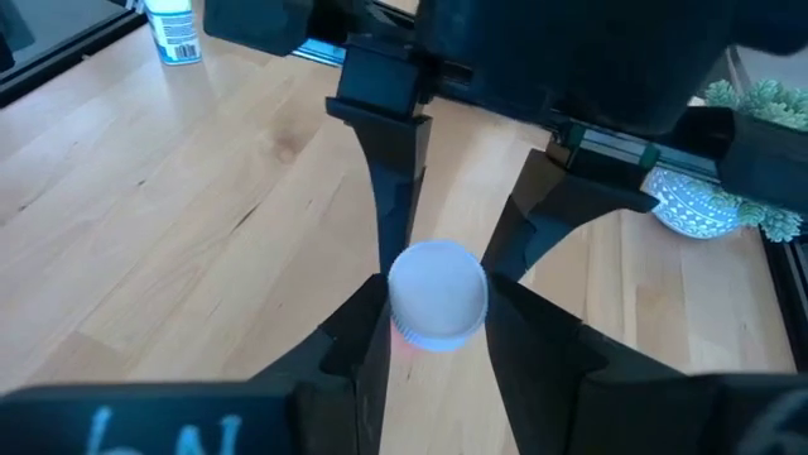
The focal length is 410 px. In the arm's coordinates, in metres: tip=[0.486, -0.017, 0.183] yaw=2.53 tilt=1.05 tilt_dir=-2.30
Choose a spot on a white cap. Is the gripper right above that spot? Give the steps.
White cap: pixel (436, 277)
Going straight down, the gripper lands at: (442, 295)
Offset right in the picture ~ -0.004 m
Offset up in the picture ~ -0.001 m
Picture right, in the arm's axes = (cos(yaw), sin(yaw)) = (cos(2.53), sin(2.53)) = (-0.819, 0.574)
Picture up, in the arm's axes = (-sin(yaw), cos(yaw)) = (-0.574, -0.819)
Move = offset right * picture right + offset up * picture up = -0.004 * (-0.819, 0.574) + (-0.001) * (-0.574, -0.819) = (0.004, -0.001) m
Target = tip + move = (0.486, -0.017) + (0.004, -0.001) = (0.490, -0.018) m
Distance to move = sqrt(0.004**2 + (-0.001)**2) = 0.004 m
Lined up (within 0.02 m)? 0.004 < 0.02, so yes
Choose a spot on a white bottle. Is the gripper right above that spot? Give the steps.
White bottle: pixel (183, 51)
Going straight down, the gripper lands at: (442, 295)
Offset right in the picture ~ -0.204 m
Offset up in the picture ~ 0.336 m
Picture right, in the arm's axes = (cos(yaw), sin(yaw)) = (cos(2.53), sin(2.53)) = (-0.819, 0.574)
Picture up, in the arm's axes = (-sin(yaw), cos(yaw)) = (-0.574, -0.819)
Move = offset right * picture right + offset up * picture up = -0.204 * (-0.819, 0.574) + 0.336 * (-0.574, -0.819) = (-0.026, -0.392) m
Target = tip + move = (0.486, -0.017) + (-0.026, -0.392) = (0.460, -0.409) m
Distance to move = sqrt((-0.026)**2 + (-0.392)**2) = 0.393 m
Lined up (within 0.02 m)? 0.393 >= 0.02, so no
